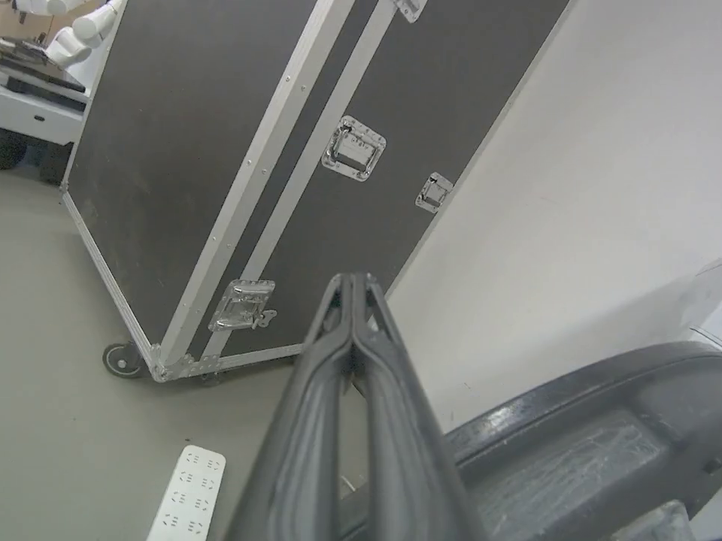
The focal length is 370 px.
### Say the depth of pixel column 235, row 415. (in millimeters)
963 mm

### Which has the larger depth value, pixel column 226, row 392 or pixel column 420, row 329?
Pixel column 420, row 329

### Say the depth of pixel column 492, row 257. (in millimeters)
1113 mm

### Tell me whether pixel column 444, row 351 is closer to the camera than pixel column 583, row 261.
No

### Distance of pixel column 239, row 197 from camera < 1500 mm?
Yes

